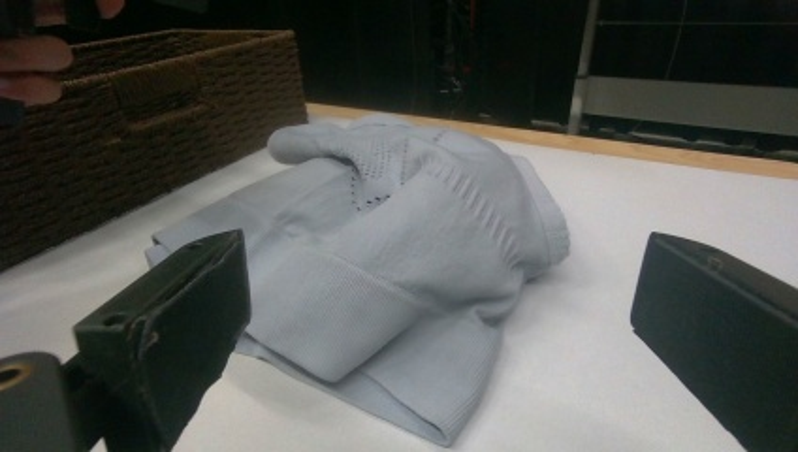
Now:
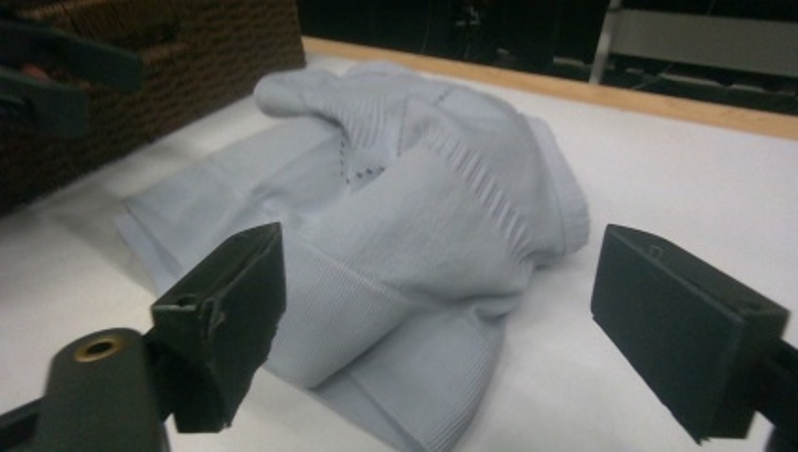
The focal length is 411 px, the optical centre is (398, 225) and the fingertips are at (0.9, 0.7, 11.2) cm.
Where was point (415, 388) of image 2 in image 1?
[426, 381]
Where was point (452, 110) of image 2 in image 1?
[446, 146]
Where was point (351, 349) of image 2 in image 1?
[368, 346]
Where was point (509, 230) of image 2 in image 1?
[500, 239]
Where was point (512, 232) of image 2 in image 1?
[503, 241]
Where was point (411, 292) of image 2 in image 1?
[420, 293]
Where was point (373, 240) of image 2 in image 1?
[386, 247]
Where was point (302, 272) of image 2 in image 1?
[325, 277]
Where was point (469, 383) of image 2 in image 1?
[473, 374]
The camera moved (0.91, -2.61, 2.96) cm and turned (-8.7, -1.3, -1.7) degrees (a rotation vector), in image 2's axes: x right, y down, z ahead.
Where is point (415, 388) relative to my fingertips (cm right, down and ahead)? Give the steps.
Match in image 1: (426, 381)
Lens distortion: small
Corrected for the turn = (426, 381) rotated by (8.7, 1.3, 1.7) degrees = (430, 314)
Shift in y = 314 - 388 = -74 px
Pixels from centre = 314 - 225 = 89 px
Depth = (focal length * move down - pixels from centre * move ahead) / shift = (411 * (-2.61) - 89 * 2.96) / (-74) = (-1072.71 - 263.44) / (-74) = -1336.15 / (-74) = 18.1 cm
Right of the camera = (x - centre x) * depth / focal length = (415 - 398) * 18.1 / 411 = 0.7 cm
Down from the camera = (y - centre y) * depth / focal length = (388 - 225) * 18.1 / 411 = 7.2 cm
Offset = (right, down, depth) - fingertips = (0.7, 7.2, 18.1) - (0.9, 0.7, 11.2) = (-0.2, 6.5, 6.9) cm
Between the fingers? no
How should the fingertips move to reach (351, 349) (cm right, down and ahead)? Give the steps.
Match in image 1: (368, 346)
Lens distortion: small
Corrected for the turn = (368, 346) rotated by (8.7, 1.3, 1.7) degrees = (376, 280)
Shift in y = 280 - 349 = -69 px
Pixels from centre = 280 - 225 = 55 px
Depth = (focal length * move down - pixels from centre * move ahead) / shift = (411 * (-2.61) - 55 * 2.96) / (-69) = (-1072.71 - 162.8) / (-69) = -1235.51 / (-69) = 17.9 cm
Right of the camera = (x - centre x) * depth / focal length = (351 - 398) * 17.9 / 411 = -2.0 cm
Down from the camera = (y - centre y) * depth / focal length = (349 - 225) * 17.9 / 411 = 5.4 cm
Offset = (right, down, depth) - fingertips = (-2.0, 5.4, 17.9) - (0.9, 0.7, 11.2) = (-2.9, 4.7, 6.7) cm
Between the fingers? no
